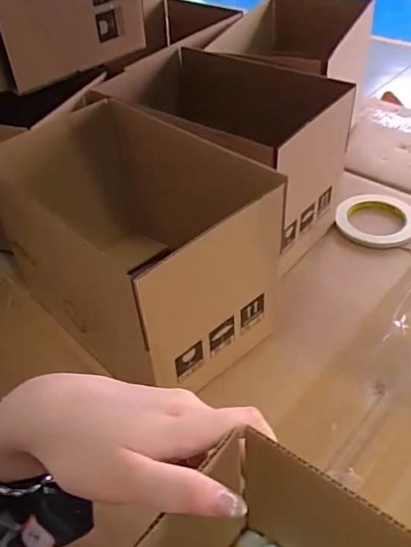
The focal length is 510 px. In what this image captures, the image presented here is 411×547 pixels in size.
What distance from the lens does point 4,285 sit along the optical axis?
65.6cm

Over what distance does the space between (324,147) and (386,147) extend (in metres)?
0.331

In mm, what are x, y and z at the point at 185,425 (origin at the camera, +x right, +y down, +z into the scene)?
(-11, 82, 270)

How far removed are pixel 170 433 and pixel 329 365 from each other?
1.049 feet

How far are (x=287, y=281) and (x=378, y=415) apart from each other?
0.200 m

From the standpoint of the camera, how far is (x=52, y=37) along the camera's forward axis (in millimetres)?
644

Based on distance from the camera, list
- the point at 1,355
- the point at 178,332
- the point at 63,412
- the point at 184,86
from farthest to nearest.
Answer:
the point at 184,86
the point at 1,355
the point at 178,332
the point at 63,412

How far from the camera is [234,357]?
52.9 centimetres

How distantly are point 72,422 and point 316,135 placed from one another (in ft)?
1.361

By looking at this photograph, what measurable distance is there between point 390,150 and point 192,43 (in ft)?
1.225

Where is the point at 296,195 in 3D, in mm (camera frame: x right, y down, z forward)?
(104, -89, 582)

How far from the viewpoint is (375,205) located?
75.0 centimetres

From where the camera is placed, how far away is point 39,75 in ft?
2.245

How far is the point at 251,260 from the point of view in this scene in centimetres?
47.4

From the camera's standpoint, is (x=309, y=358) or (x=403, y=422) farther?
(x=309, y=358)

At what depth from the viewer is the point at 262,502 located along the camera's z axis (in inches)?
13.15

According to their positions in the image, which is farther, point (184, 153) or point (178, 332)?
point (184, 153)

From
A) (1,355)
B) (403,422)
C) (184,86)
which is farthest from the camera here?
(184,86)

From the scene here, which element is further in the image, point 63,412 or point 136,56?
point 136,56

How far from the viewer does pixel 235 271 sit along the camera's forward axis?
465 millimetres

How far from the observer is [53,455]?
0.850 ft

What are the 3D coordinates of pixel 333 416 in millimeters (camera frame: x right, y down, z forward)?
(126, 142, 502)

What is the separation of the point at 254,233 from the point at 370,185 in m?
0.415
